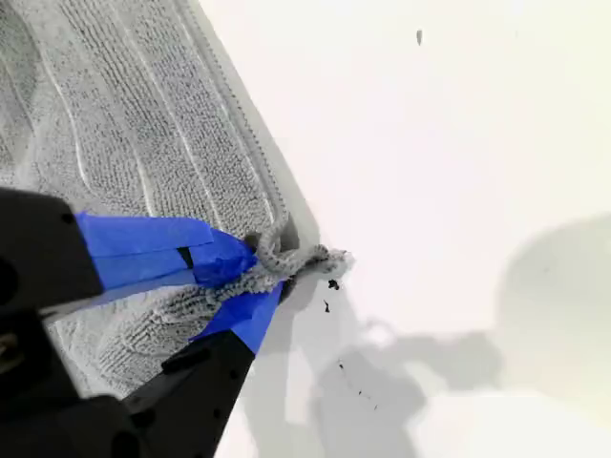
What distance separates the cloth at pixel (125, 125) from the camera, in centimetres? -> 17 centimetres
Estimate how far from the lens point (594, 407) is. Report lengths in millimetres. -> 125 millimetres
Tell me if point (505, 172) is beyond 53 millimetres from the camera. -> yep
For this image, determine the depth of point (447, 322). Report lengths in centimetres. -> 14 centimetres
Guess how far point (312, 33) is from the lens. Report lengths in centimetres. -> 14 centimetres
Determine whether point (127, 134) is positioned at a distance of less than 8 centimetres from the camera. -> nope
